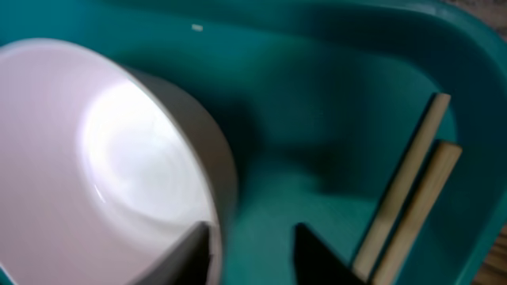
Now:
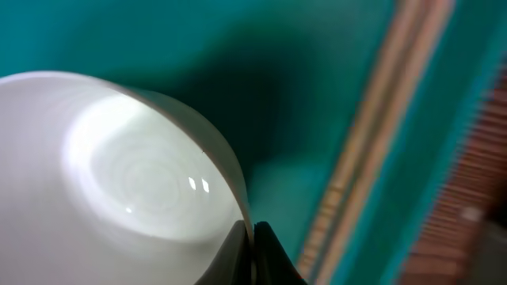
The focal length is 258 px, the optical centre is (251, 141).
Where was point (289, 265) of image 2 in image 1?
on the gripper
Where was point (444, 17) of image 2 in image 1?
out of view
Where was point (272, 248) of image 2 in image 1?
on the gripper
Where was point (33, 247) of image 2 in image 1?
out of view
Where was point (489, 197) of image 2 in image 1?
out of view
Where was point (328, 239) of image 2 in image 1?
out of view
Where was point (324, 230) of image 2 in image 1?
out of view
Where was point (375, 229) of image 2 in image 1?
out of view
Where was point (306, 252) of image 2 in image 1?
out of view
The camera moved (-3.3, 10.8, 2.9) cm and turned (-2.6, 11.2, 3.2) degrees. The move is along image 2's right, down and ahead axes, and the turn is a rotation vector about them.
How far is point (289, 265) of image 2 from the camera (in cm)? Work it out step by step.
Same point in image 1: it moves with the camera, so can't triangulate
Depth by eye ≈ 6.2 cm
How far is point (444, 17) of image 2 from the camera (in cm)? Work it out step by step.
Same point in image 1: out of view, so can't triangulate
Depth by eye ≈ 9.6 cm
